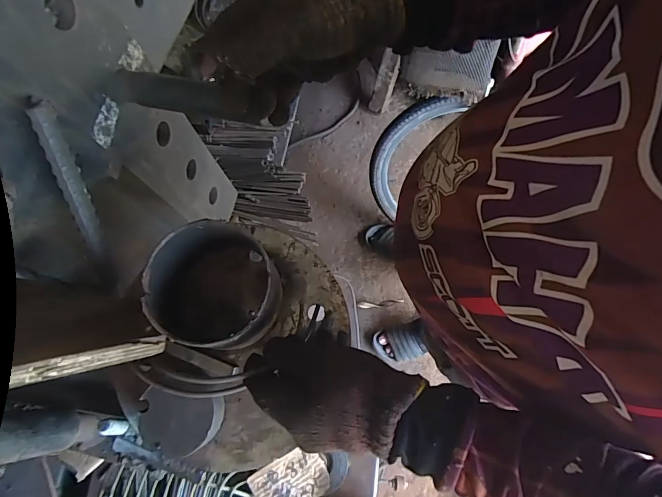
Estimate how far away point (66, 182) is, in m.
0.371
